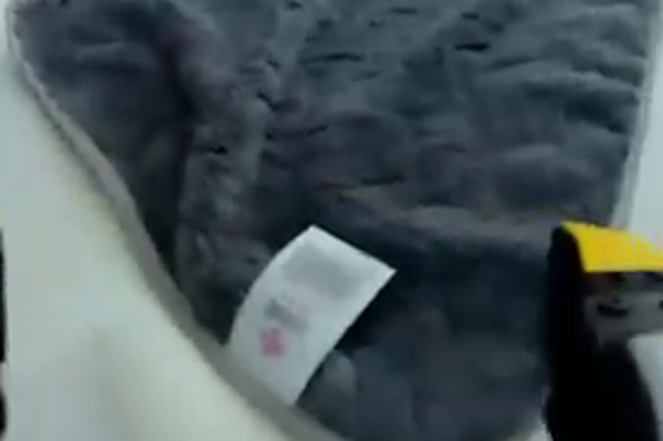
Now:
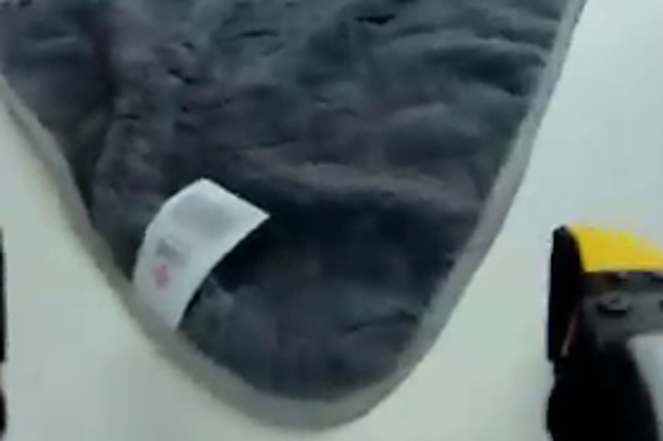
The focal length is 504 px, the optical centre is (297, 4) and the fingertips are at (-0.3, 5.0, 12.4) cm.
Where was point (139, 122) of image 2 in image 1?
[225, 156]
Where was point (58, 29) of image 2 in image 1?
[103, 34]
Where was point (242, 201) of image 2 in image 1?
[360, 253]
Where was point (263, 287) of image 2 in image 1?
[380, 346]
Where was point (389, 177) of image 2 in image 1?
[510, 222]
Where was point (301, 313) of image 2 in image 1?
[436, 377]
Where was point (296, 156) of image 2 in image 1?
[407, 197]
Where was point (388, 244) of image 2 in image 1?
[519, 297]
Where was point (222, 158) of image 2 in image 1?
[324, 198]
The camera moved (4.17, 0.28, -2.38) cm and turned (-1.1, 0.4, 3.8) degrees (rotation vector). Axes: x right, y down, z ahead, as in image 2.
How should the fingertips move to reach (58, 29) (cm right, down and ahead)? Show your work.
Match in image 1: (103, 34)
Lens distortion: too large to triangulate
Estimated depth ≈ 27.8 cm
Right of the camera ≈ -14.4 cm
Down from the camera ≈ 1.5 cm
From the fingertips = (right, down, depth) − fingertips = (-14.4, 1.5, 27.8) − (-0.3, 5.0, 12.4) = (-14.1, -3.5, 15.4) cm
Between the fingers? no
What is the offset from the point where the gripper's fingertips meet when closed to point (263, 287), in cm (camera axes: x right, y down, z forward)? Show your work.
Match in image 1: (380, 346)
Lens distortion: too large to triangulate
Estimated depth ≈ 14.3 cm
Right of the camera ≈ -1.1 cm
Down from the camera ≈ 9.1 cm
From the fingertips = (right, down, depth) − fingertips = (-1.1, 9.1, 14.3) − (-0.3, 5.0, 12.4) = (-0.8, 4.1, 1.9) cm
Between the fingers? no
